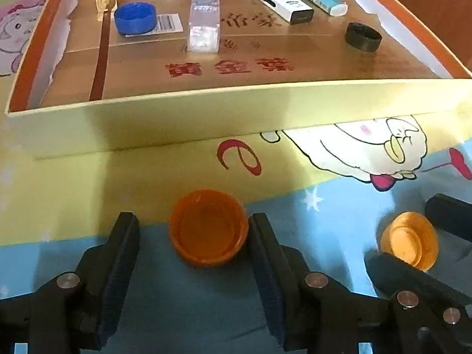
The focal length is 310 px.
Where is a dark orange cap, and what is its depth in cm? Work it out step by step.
Pixel: (207, 227)
Edge pixels: (206, 188), (210, 267)
Span in the image = sqrt((210 - 206)^2 + (267 - 188)^2) = 79 px
Physical span: about 3.1 cm
Depth = focal length * physical span / span in the image = 310 * 3.1 / 79 = 12.2 cm
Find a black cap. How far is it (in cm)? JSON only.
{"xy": [364, 37], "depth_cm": 20.8}
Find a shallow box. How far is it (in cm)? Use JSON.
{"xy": [201, 118], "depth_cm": 14.2}
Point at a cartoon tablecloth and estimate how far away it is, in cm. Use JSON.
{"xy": [9, 209], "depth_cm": 12.5}
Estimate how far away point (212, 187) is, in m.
0.139
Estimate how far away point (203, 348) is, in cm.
9.6
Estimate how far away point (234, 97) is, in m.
0.134
